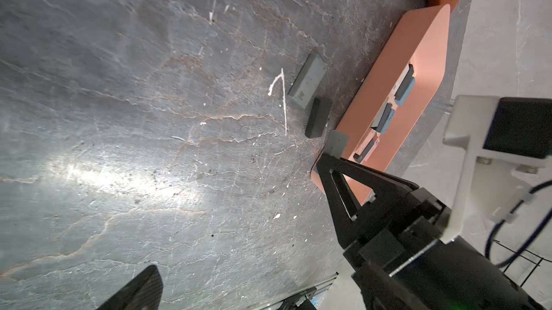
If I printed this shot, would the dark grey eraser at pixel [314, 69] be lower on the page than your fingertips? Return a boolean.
False.
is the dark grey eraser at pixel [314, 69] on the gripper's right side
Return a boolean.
True
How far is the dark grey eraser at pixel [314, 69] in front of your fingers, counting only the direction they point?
15.2 centimetres forward.
